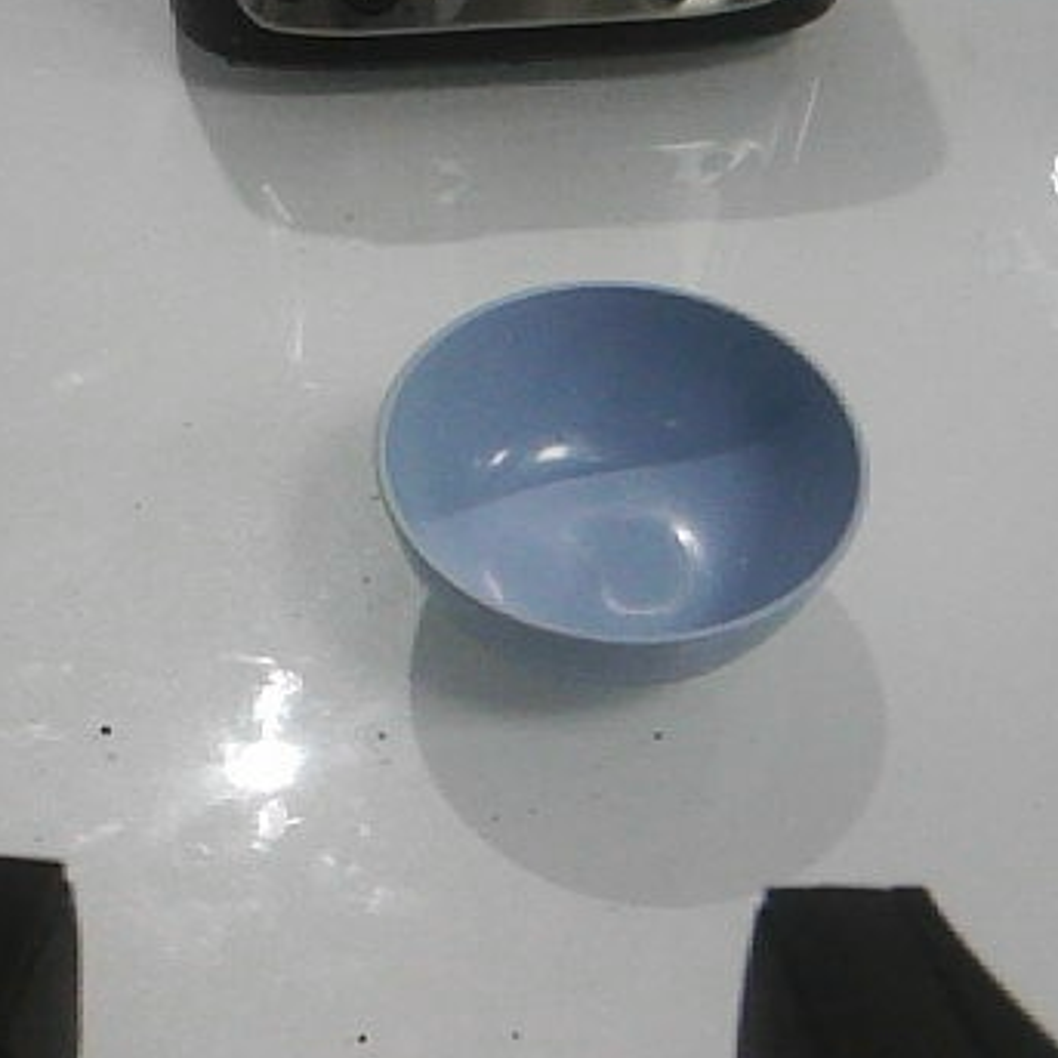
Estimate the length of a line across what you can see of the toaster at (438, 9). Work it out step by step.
Actual size ~ 25.3 cm
Endpoints: (177, 9), (822, 9)
Apparent size = 822 - 177 = 645 px
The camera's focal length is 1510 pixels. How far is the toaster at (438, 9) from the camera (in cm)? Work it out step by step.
Depth = focal length * actual size / apparent size = 1510 * 25.3 / 645 = 59.2 cm
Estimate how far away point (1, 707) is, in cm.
43.5
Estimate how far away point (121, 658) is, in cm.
44.4
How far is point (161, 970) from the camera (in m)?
0.386
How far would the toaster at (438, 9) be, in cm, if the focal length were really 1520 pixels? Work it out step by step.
Depth = focal length * actual size / apparent size = 1520 * 25.3 / 645 = 59.6 cm
